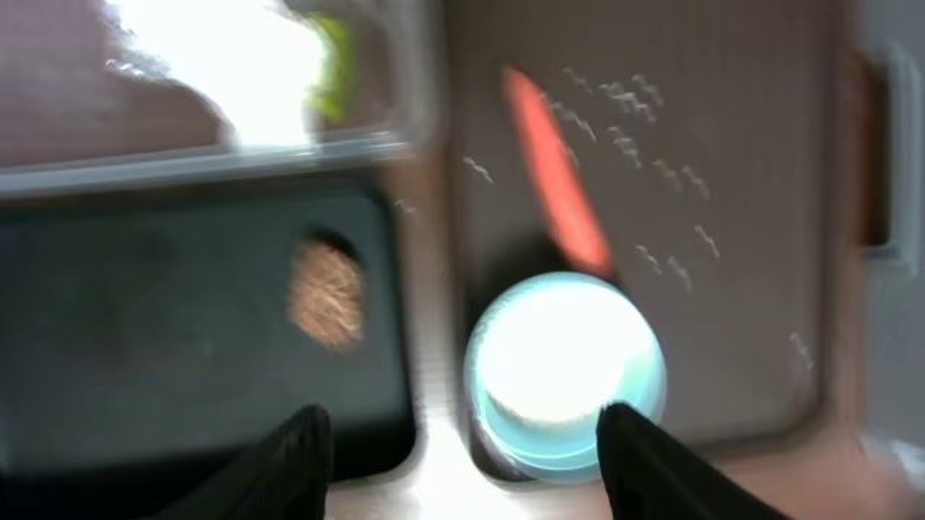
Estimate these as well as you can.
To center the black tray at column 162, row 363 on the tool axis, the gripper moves 19 cm to the left and 11 cm down.
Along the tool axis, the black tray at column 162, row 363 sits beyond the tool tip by 16 cm.
